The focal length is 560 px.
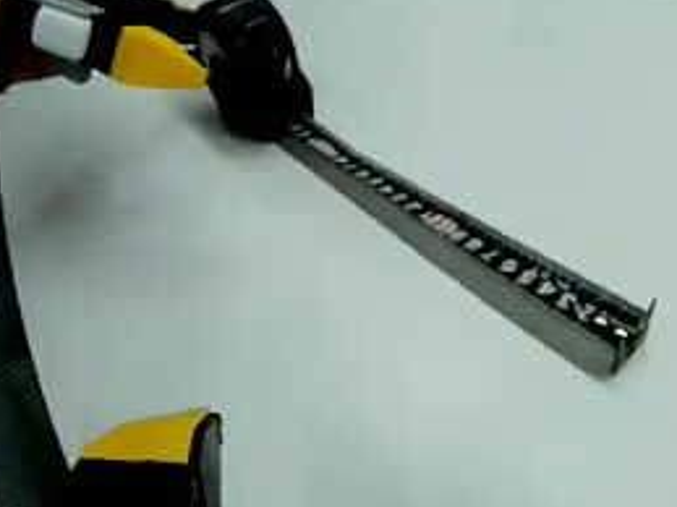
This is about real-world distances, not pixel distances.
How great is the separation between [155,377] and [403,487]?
0.376ft

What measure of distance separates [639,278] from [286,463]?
158 millimetres

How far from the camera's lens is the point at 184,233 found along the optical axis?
28.9 centimetres

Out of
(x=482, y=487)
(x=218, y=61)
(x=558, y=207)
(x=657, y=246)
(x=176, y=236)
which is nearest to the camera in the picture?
(x=482, y=487)

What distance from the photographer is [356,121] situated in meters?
0.328

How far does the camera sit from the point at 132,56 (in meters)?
0.238

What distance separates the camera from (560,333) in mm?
200

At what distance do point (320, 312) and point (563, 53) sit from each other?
0.792ft

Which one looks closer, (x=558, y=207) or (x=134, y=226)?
(x=558, y=207)

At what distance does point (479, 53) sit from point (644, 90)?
117 mm

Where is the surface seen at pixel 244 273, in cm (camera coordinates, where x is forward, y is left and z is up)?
(26.1, 4.5, -1.0)

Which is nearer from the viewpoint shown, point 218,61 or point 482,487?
point 482,487

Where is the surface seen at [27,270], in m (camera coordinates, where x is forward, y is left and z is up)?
(0.316, 0.201, -0.020)

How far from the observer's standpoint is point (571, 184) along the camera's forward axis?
251 millimetres

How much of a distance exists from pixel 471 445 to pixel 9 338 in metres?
0.273

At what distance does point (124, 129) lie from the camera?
41.1 centimetres

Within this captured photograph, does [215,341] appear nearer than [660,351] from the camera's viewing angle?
No

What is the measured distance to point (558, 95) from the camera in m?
0.301

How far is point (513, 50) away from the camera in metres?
0.344

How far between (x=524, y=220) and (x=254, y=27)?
7.82 inches

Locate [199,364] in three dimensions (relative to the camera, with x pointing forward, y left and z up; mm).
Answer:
(230, 60, -48)

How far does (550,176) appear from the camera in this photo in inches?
10.15

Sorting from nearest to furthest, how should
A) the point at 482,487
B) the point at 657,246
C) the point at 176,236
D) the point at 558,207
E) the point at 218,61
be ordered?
1. the point at 482,487
2. the point at 657,246
3. the point at 558,207
4. the point at 176,236
5. the point at 218,61
